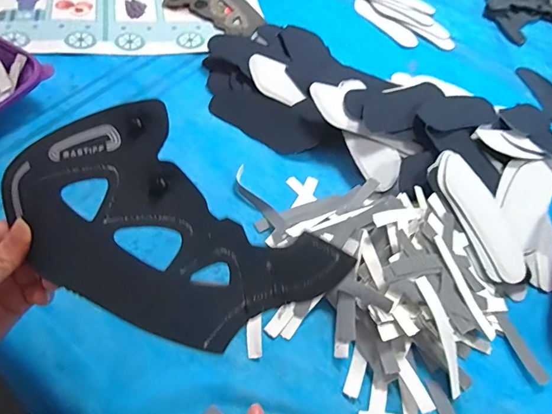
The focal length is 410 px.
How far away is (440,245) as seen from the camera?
1.331 ft

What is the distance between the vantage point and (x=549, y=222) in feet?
1.587

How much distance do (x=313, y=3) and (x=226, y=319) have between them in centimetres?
60.4

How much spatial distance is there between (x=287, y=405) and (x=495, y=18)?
0.721m

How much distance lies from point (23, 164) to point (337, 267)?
209mm

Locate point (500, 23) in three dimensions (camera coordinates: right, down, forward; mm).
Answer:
(381, -313, 722)

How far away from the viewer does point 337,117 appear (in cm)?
48.1

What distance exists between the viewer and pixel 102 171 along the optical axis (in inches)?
9.93

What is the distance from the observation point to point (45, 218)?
9.71 inches

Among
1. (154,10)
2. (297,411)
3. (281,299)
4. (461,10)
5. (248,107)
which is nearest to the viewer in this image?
(281,299)

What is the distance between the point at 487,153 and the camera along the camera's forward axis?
0.498m

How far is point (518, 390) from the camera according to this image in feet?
1.242

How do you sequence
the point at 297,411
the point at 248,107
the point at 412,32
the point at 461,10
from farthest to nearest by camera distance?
the point at 461,10 → the point at 412,32 → the point at 248,107 → the point at 297,411

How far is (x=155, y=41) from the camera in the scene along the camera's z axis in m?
0.560

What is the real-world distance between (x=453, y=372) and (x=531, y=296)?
14.0 cm

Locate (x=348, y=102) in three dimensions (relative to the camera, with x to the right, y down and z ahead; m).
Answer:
(0.085, -0.124, 0.491)

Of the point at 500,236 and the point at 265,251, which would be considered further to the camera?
the point at 500,236

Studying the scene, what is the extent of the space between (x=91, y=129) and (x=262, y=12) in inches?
18.29

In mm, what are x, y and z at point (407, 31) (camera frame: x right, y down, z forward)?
(206, -278, 664)

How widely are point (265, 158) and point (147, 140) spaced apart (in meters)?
0.236

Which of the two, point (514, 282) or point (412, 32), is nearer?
point (514, 282)

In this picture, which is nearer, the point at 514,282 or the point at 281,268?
the point at 281,268

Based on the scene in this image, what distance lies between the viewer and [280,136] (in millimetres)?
498
